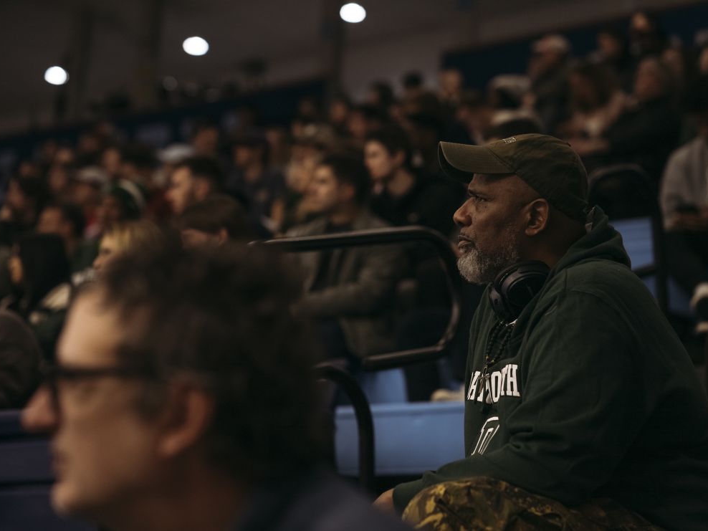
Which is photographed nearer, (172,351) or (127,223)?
(172,351)

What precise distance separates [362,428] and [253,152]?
544 centimetres

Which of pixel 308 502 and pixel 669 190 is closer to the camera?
pixel 308 502

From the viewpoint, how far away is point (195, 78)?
21.0 metres

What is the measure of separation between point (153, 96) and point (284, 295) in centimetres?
1510

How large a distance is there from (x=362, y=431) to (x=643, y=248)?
96.9 inches

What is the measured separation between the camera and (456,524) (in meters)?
1.68

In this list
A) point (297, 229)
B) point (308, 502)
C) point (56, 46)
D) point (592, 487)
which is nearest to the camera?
point (308, 502)

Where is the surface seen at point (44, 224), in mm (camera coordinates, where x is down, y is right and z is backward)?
(-270, -2051, -6356)

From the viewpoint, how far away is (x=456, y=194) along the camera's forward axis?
16.7 feet

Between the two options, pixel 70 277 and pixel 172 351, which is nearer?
pixel 172 351

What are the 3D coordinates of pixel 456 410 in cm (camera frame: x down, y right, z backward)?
(49, 35, -325)

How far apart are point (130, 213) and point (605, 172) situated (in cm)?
286

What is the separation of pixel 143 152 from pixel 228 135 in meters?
1.78

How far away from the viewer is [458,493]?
1724 millimetres

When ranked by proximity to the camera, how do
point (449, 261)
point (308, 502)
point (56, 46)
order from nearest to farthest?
point (308, 502)
point (449, 261)
point (56, 46)

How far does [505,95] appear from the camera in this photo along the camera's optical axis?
7.66 metres

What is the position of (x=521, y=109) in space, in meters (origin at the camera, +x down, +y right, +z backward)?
(-1.20, 1.29, -7.39)

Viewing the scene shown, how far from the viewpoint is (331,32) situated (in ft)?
46.3

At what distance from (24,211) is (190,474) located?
660 centimetres

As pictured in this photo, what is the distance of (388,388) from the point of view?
4.13 metres

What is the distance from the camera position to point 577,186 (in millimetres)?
2186

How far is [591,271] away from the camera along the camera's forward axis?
1920 mm
